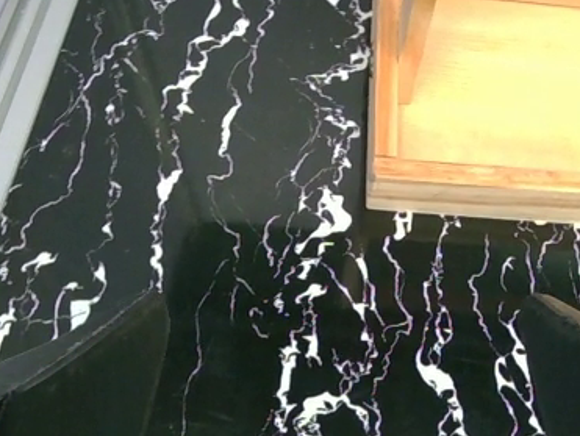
Q: Which object lies further away from the lens, the spot at pixel [338, 378] or the spot at pixel [47, 157]?
A: the spot at pixel [47, 157]
Q: Which one is more distant from the lens: the spot at pixel [430, 399] or the spot at pixel [329, 160]?
A: the spot at pixel [329, 160]
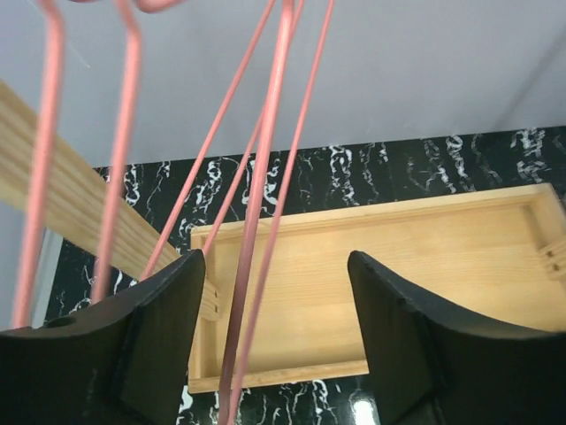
Q: Which one is more distant from the lens: the spot at pixel [452, 273] or the spot at pixel [423, 134]?
A: the spot at pixel [423, 134]
